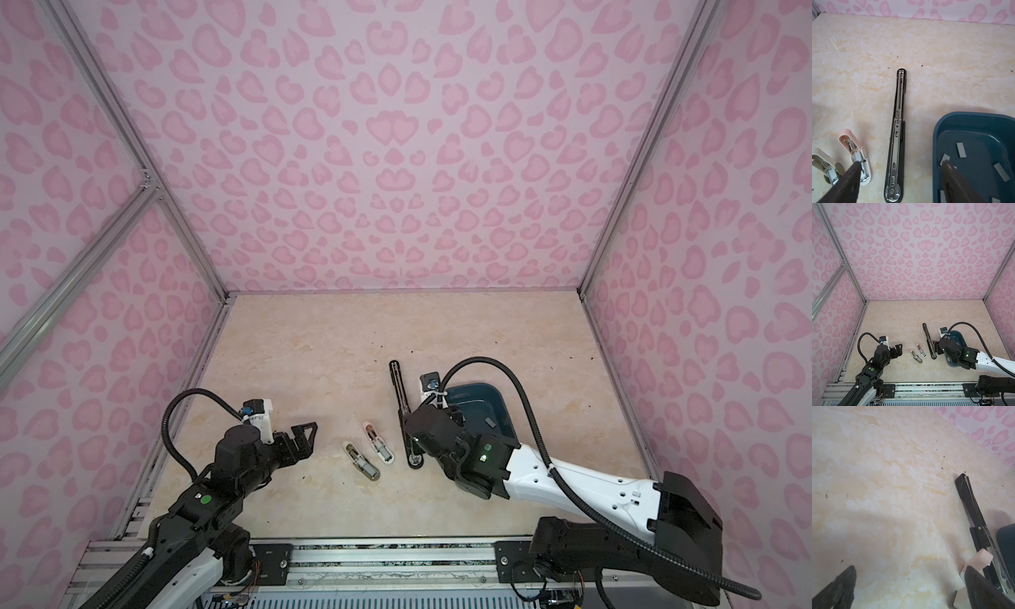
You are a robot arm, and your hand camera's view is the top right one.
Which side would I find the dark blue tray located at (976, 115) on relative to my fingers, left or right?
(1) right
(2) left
(1) right
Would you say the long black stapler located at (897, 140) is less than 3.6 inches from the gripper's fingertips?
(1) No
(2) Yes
(1) No
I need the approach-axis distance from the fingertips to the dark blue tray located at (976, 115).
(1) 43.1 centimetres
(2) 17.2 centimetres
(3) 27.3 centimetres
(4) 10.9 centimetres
(4) 10.9 centimetres
